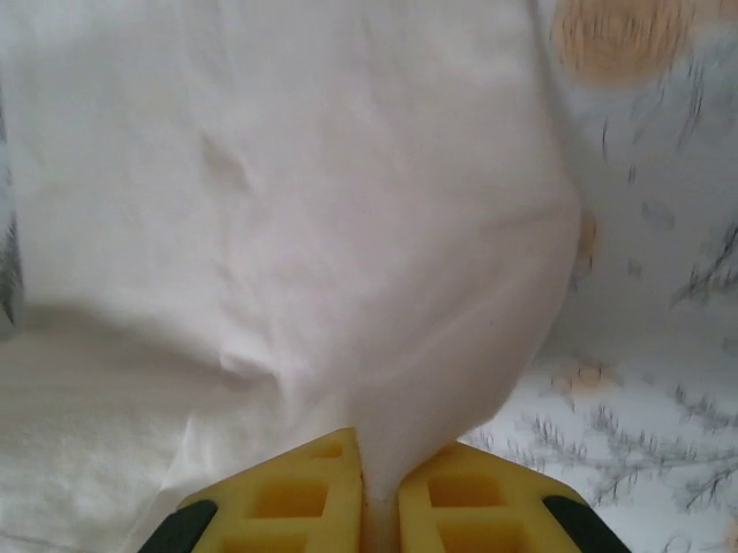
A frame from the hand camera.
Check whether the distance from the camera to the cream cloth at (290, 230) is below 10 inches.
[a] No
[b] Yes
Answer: [b] Yes
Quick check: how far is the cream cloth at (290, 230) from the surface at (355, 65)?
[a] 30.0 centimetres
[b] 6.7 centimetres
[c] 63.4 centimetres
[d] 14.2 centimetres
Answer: [b] 6.7 centimetres
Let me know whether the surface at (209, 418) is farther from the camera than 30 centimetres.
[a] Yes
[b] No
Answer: [b] No
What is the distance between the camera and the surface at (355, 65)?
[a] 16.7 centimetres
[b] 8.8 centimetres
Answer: [a] 16.7 centimetres
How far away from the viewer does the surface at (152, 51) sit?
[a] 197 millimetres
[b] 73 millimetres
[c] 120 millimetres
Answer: [a] 197 millimetres
